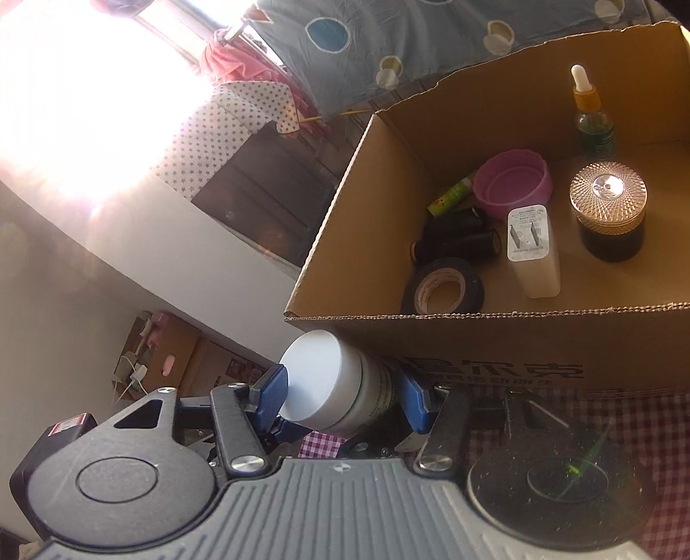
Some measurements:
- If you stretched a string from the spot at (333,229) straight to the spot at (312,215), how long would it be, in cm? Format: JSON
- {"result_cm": 103.3}
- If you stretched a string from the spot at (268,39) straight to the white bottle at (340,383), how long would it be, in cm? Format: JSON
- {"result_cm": 169.1}
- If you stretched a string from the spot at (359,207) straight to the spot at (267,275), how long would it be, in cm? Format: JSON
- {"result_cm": 78.5}
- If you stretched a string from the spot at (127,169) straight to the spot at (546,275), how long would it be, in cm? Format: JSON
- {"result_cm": 89.7}
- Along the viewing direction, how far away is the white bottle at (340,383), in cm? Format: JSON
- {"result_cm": 12.1}
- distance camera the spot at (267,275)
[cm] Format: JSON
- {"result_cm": 96.7}
